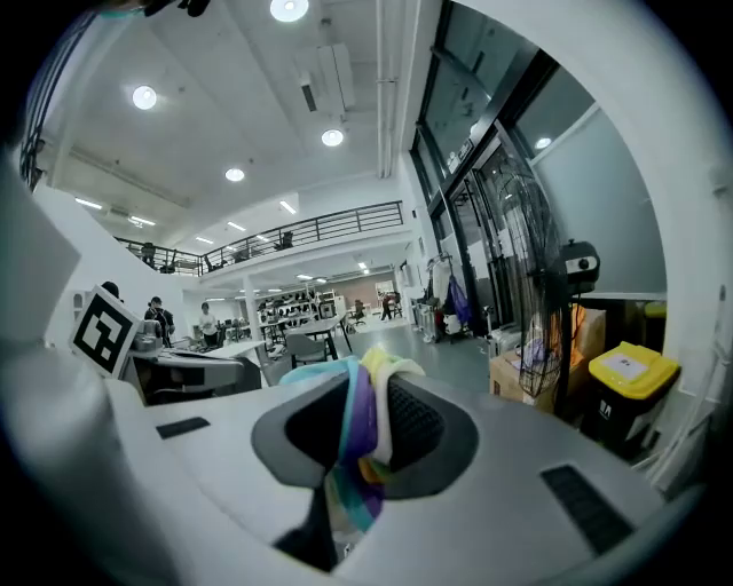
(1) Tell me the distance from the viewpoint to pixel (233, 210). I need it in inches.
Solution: 202.0 inches.
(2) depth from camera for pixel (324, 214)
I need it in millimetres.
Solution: 5413 millimetres.
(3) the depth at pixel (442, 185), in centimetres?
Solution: 281.1 centimetres.
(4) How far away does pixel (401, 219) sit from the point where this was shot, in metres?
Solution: 5.257 metres.
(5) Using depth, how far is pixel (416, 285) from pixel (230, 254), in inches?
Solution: 261.1 inches.
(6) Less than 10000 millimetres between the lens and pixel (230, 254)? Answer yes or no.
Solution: Yes.
